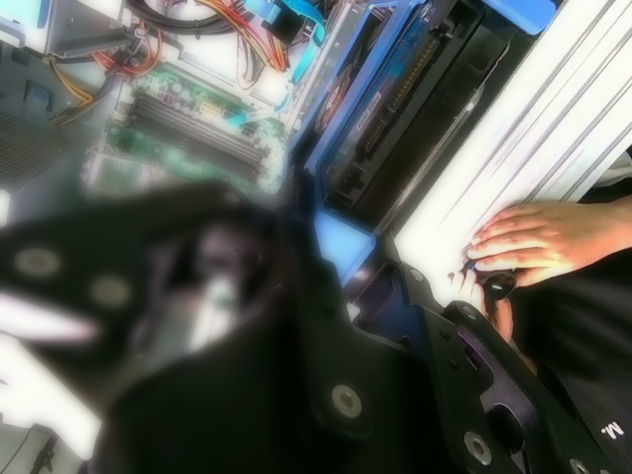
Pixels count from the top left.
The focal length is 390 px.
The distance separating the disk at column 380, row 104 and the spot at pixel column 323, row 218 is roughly 0.042 meters.
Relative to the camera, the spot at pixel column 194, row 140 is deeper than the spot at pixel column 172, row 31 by 0.092 meters.
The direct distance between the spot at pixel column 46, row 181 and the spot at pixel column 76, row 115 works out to 0.086 meters.
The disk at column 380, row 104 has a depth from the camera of 0.127 meters.
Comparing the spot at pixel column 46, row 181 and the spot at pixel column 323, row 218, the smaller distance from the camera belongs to the spot at pixel column 323, row 218.
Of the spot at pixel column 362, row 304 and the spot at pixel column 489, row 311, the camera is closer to the spot at pixel column 362, row 304.
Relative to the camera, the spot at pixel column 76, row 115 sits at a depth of 0.372 meters.
